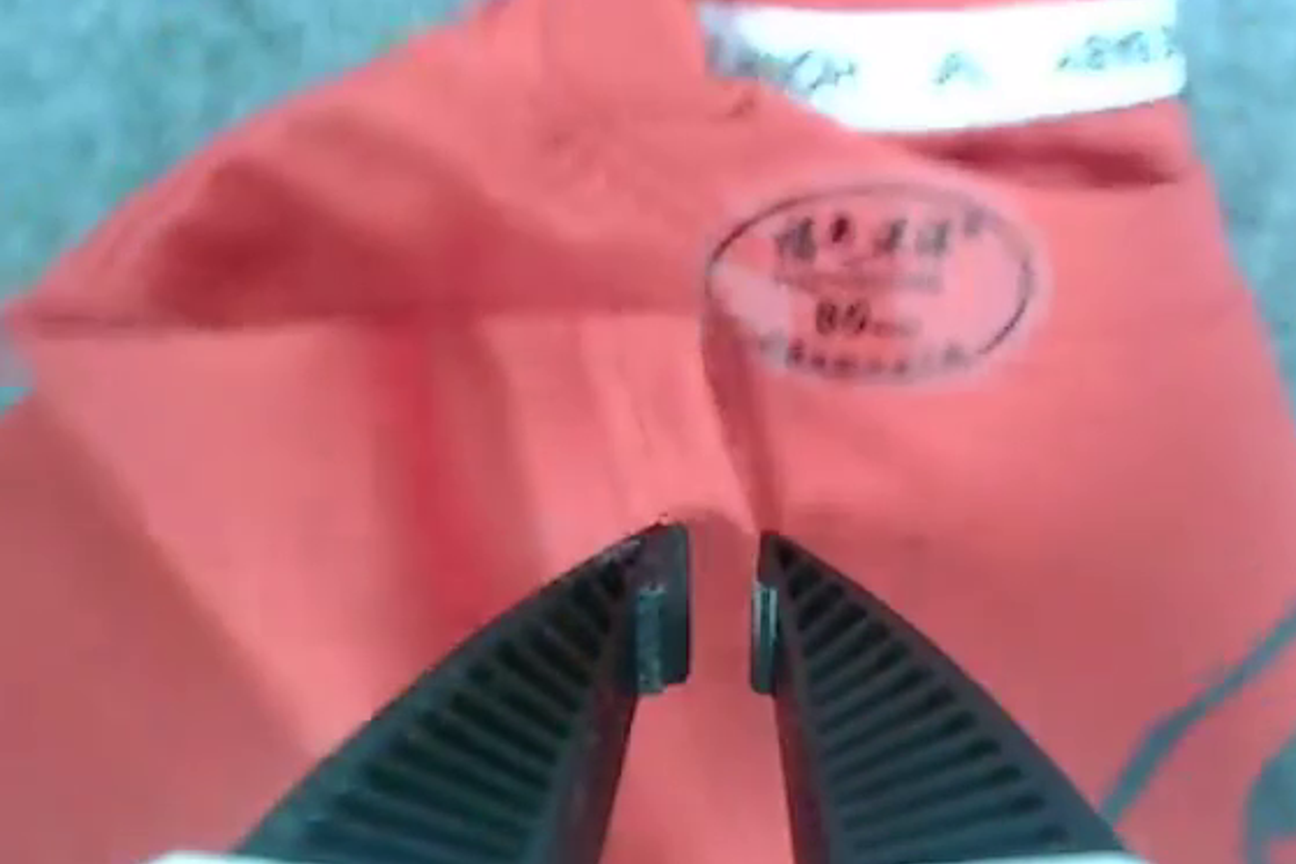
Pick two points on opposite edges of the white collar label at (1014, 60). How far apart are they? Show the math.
True span ≈ 5.9 cm
Edges: (714, 70), (1182, 55)
Span in the image = √((1182 - 714)² + (70 - 55)²) = 468 px
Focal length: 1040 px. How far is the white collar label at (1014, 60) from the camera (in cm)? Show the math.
Depth = focal length · true span / span in the image = 1040 · 5.9 / 468 = 13.1 cm
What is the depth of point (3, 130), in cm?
12.3
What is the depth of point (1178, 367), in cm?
13.5
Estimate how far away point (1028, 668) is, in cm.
14.3
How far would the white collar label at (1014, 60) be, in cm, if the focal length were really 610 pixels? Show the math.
Depth = focal length · true span / span in the image = 610 · 5.9 / 468 = 7.7 cm
